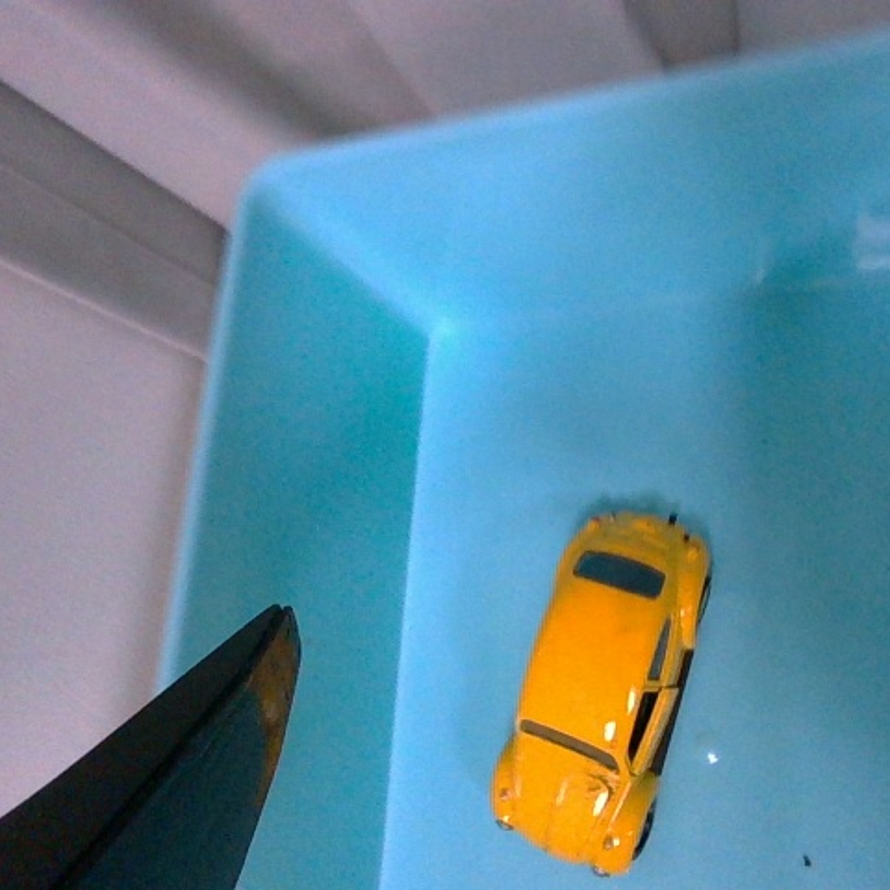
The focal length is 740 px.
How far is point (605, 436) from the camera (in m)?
0.263
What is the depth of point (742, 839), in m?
0.219
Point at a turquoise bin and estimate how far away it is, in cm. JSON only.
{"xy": [785, 301], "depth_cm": 25.2}
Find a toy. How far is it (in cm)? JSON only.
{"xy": [579, 768], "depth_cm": 20.7}
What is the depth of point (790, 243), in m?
0.234
